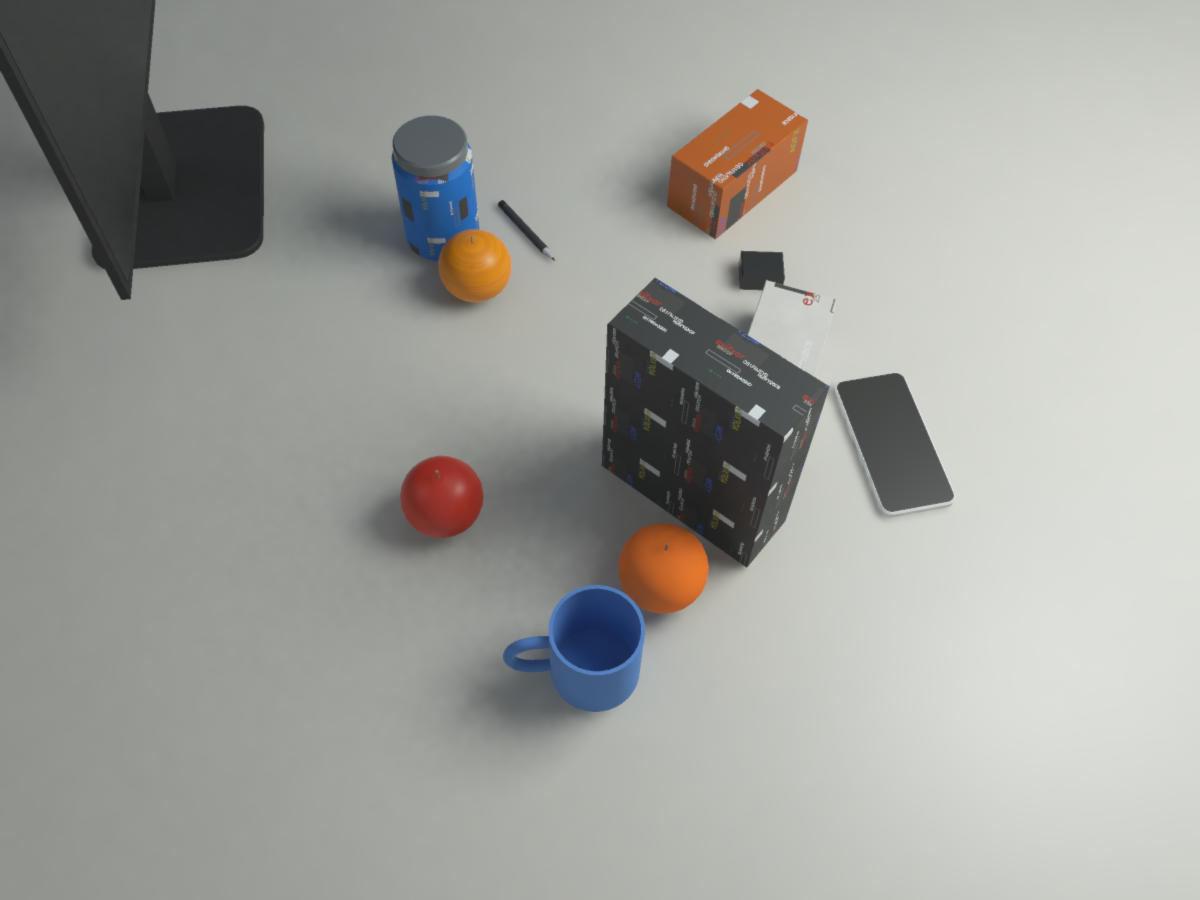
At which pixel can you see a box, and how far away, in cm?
[705, 419], 87.0 cm

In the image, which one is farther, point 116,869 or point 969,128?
point 969,128

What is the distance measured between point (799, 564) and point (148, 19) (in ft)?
2.713

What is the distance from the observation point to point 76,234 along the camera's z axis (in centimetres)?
118.2

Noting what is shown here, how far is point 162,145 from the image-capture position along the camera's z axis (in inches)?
46.28

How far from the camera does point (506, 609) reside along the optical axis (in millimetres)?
971

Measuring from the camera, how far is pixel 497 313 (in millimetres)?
1138

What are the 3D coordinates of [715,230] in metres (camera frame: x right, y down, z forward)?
(0.119, -0.226, 1.183)

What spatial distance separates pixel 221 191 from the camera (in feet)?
3.948

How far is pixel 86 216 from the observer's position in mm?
888

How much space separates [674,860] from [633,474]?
1.068 ft

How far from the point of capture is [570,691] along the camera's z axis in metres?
0.901

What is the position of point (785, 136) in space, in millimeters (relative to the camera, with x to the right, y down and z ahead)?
(189, -320, 1172)

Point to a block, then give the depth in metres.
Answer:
(760, 269), 1.145 metres

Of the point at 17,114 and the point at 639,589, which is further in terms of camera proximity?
the point at 17,114

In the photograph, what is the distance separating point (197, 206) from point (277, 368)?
0.744ft

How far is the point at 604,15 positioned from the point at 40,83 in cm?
74.0

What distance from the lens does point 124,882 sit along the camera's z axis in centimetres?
85.0

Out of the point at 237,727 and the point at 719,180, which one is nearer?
the point at 237,727
